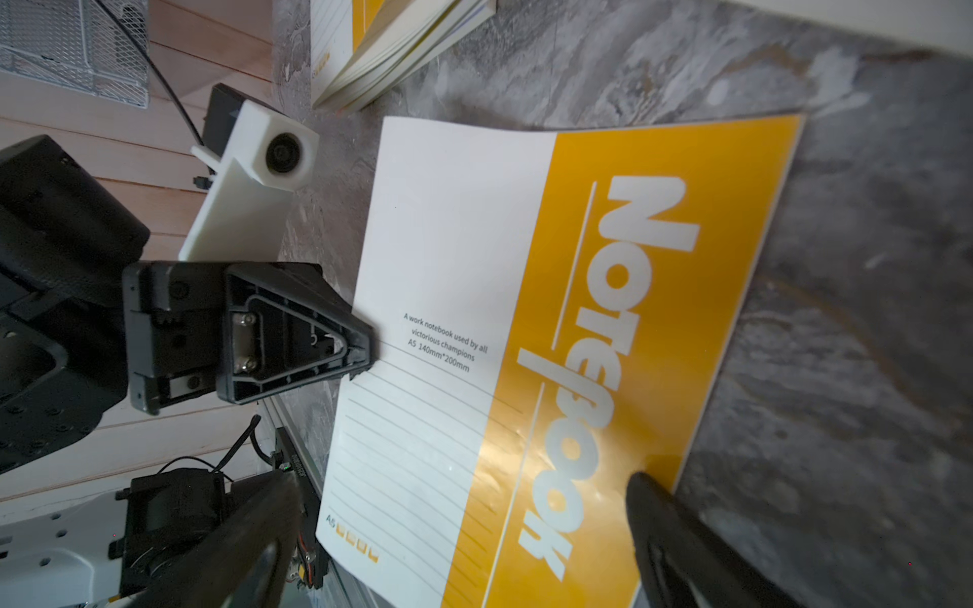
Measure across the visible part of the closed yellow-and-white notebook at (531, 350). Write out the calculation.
Real span ≈ 12.7 cm
Edges: (373, 325), (713, 380)
Apparent span = √((713 − 373)² + (380 − 325)²) = 344 px
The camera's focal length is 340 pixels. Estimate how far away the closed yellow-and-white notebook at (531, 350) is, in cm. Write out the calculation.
Distance from the camera = focal length × real span ÷ apparent span = 340 × 12.7 ÷ 344 = 12.6 cm
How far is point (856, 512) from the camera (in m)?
0.067
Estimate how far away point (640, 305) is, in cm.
9.8
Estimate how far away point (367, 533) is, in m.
0.164
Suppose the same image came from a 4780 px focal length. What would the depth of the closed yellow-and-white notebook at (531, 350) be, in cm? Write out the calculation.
Distance from the camera = focal length × real span ÷ apparent span = 4780 × 12.7 ÷ 344 = 176.5 cm
